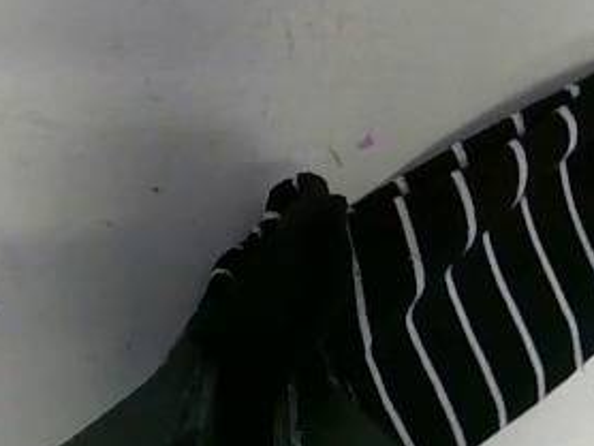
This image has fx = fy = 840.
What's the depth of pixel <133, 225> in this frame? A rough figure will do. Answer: 5 inches.
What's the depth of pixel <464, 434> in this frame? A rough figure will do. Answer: 7 inches.
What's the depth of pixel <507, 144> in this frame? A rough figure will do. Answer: 6 inches.
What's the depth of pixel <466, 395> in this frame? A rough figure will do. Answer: 7 inches.
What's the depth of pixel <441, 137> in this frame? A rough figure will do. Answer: 6 inches.
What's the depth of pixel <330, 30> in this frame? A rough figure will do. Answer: 6 inches.
